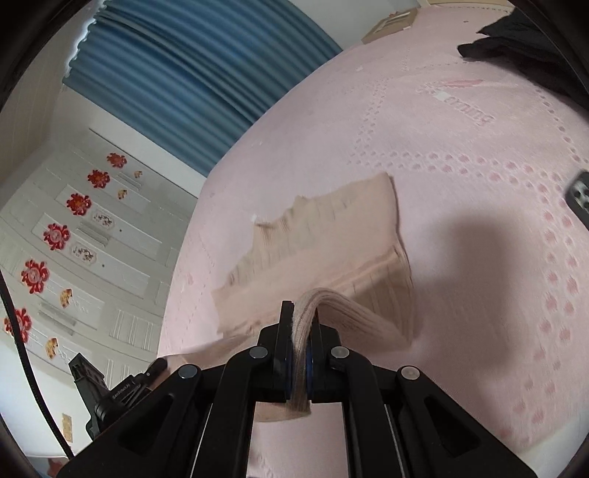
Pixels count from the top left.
### Which is further into the scene, the point at (191, 128) or the point at (368, 406)? Tell me briefly.
The point at (191, 128), it's more distant.

### Looking at this photo, what's the depth of the point at (130, 105)? Tell me briefly.
Roughly 1.44 m from the viewpoint.

### How far is the point at (136, 218) to the point at (195, 128)? Tell me briefly.
Around 1.02 m.

### Distance of the point at (195, 128) from the lens? Tell me briefly.
1.82 m, roughly.

